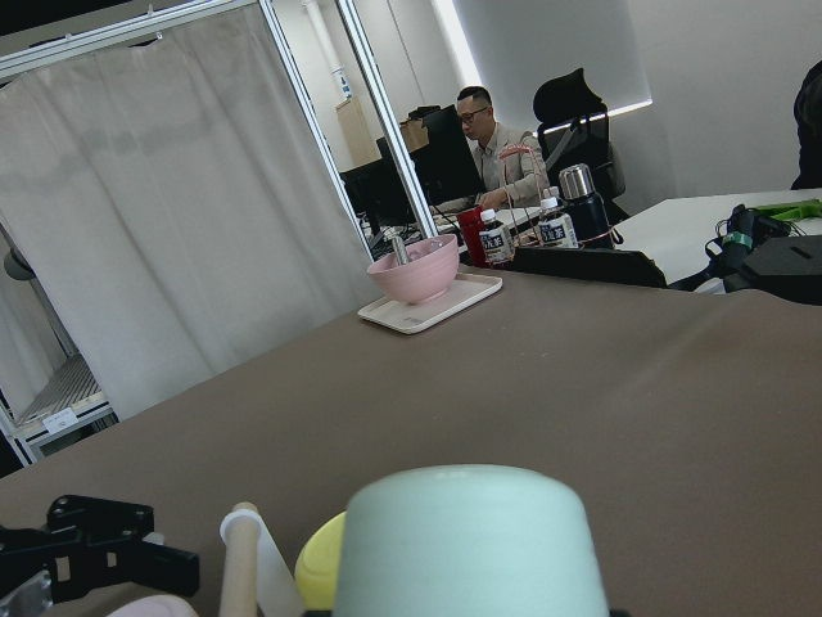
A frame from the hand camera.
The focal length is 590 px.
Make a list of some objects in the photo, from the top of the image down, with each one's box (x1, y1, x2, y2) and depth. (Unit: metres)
grey curtain: [0, 6, 379, 418], 1.755 m
black thermos: [559, 163, 614, 248], 1.134 m
white bottle: [538, 190, 578, 248], 1.117 m
red can: [457, 206, 489, 267], 1.311 m
white bottle: [479, 210, 514, 267], 1.254 m
pink bowl: [367, 234, 459, 303], 1.147 m
white tray: [358, 273, 502, 334], 1.160 m

